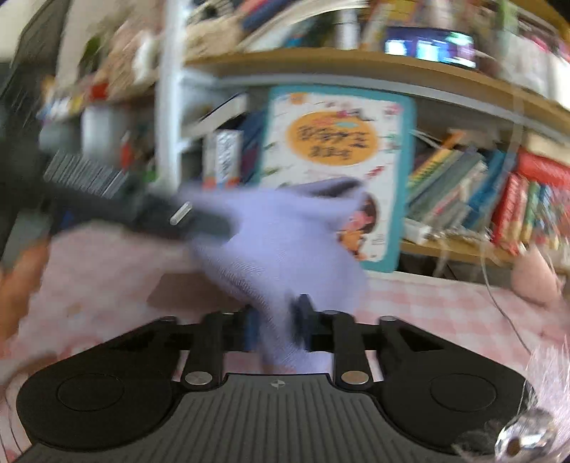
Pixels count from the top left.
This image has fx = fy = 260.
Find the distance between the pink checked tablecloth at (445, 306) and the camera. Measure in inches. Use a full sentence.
The range from the camera to the pink checked tablecloth at (445, 306) is 11.3 inches.
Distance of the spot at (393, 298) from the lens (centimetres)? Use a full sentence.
The camera is separated from the spot at (393, 298) by 31.0 centimetres.
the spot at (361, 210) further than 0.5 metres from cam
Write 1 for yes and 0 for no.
0
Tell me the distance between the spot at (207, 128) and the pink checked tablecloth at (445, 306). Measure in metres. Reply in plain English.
Straight-line distance, the spot at (207, 128) to the pink checked tablecloth at (445, 306): 0.484 metres.
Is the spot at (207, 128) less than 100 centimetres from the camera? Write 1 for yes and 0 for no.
1
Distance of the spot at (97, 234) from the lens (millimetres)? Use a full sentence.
Looking through the camera, the spot at (97, 234) is about 458 millimetres away.
